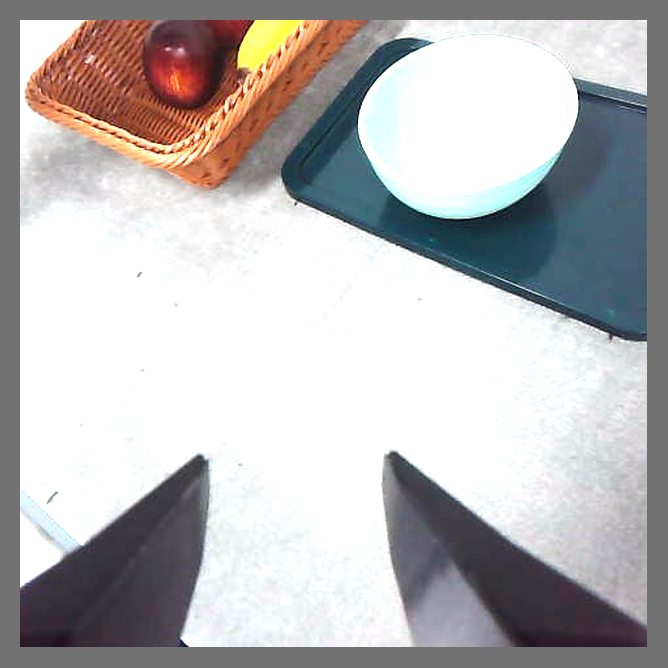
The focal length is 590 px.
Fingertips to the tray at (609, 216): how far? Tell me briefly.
The distance separating the tray at (609, 216) from the fingertips is 12.0 in.
